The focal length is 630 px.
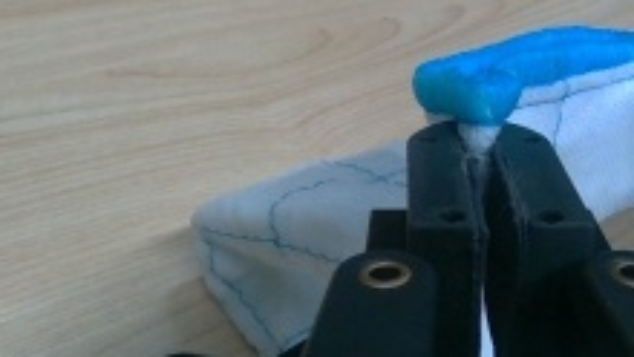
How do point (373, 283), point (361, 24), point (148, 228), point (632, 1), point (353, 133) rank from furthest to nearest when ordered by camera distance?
point (632, 1) > point (361, 24) > point (353, 133) > point (148, 228) > point (373, 283)

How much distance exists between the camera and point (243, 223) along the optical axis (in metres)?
0.189

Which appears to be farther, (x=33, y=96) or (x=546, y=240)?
(x=33, y=96)

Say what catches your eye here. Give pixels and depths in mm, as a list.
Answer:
- blue hem (554,61): 112 mm

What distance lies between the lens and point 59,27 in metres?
0.251

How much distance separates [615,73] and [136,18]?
197mm

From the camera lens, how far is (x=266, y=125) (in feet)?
0.798

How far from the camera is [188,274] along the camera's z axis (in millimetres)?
195

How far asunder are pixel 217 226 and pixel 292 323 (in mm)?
38

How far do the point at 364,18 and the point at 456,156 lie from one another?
0.223 meters

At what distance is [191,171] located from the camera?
221mm

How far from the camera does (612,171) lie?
0.477ft

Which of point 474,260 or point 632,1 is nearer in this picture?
point 474,260

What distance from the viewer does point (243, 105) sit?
24.7 centimetres

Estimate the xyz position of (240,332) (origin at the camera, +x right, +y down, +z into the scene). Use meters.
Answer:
(-0.021, 0.044, 0.186)

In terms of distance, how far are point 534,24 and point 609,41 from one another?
0.748ft

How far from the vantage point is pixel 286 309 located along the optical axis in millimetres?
183

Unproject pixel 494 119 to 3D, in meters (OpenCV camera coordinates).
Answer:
(0.029, -0.010, 0.098)
